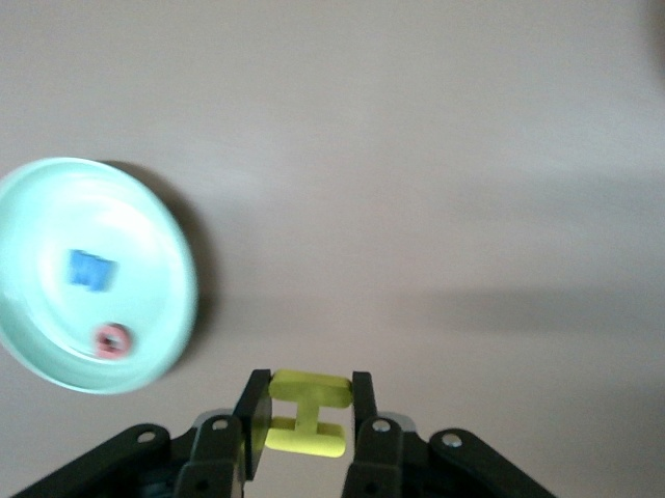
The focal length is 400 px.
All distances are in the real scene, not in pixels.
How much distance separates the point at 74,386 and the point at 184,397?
0.306ft

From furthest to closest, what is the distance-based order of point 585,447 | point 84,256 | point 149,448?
1. point 84,256
2. point 585,447
3. point 149,448

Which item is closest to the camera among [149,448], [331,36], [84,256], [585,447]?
[149,448]

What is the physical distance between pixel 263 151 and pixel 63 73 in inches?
7.21

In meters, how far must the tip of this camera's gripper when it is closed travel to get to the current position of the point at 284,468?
0.239

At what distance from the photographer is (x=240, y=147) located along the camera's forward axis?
0.319m

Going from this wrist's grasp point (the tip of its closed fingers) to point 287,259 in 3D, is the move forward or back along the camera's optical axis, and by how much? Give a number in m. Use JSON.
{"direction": "forward", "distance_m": 0.164}

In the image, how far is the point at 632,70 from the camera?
0.270 meters

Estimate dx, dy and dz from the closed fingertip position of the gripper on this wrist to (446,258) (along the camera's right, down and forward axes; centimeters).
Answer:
(9.5, -5.8, 14.5)

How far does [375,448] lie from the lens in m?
0.106

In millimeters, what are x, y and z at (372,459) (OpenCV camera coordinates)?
(9, 51, 99)

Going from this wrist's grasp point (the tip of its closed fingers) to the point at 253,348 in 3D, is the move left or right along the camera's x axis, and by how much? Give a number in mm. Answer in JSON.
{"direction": "left", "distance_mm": 61}

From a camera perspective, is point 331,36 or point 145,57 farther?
point 145,57

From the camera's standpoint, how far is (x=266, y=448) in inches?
14.12

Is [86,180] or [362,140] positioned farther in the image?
[86,180]

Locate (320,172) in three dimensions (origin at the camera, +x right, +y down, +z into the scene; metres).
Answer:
(-0.012, -0.063, 0.313)

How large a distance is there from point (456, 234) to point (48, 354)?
0.371m

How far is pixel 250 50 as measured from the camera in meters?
0.306

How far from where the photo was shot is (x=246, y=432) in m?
0.123

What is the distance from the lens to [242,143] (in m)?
0.318

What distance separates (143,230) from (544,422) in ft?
1.186

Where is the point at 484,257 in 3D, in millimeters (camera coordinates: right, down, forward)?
(113, 3, 305)

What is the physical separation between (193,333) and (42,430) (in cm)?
20.1

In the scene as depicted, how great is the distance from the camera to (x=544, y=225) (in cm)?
29.5

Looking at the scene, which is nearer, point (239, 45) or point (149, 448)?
point (149, 448)

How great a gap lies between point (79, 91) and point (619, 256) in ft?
1.455

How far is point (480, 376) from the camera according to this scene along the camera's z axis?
320mm
